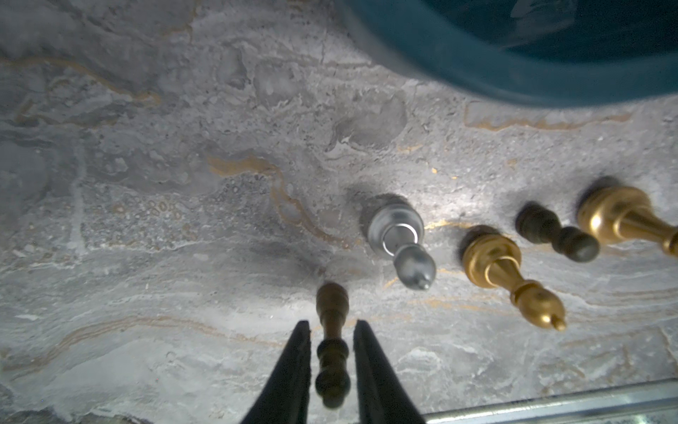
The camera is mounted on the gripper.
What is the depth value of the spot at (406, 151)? 102 mm.
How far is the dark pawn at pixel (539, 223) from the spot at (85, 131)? 199 mm.
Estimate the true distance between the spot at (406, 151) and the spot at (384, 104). 21 mm.
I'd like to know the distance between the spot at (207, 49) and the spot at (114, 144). 57 mm.
